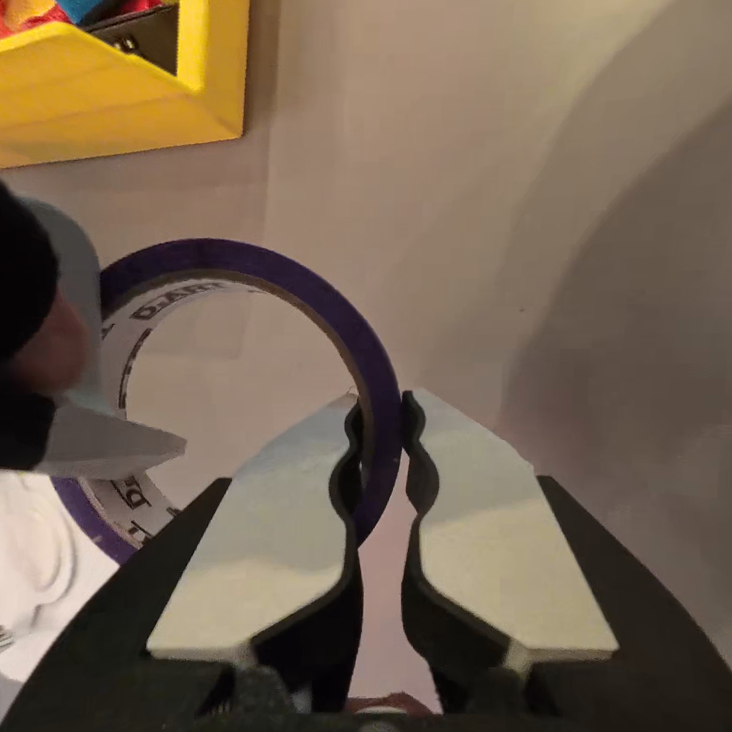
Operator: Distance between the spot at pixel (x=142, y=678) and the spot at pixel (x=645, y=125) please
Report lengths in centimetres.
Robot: 24 centimetres
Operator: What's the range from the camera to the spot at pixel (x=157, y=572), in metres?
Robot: 0.07 metres
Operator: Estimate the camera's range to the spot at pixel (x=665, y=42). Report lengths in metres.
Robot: 0.20 metres
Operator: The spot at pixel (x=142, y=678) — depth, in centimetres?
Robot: 5 centimetres
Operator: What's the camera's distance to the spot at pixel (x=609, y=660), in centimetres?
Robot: 5 centimetres
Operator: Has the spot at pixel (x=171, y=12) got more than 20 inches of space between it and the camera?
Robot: no
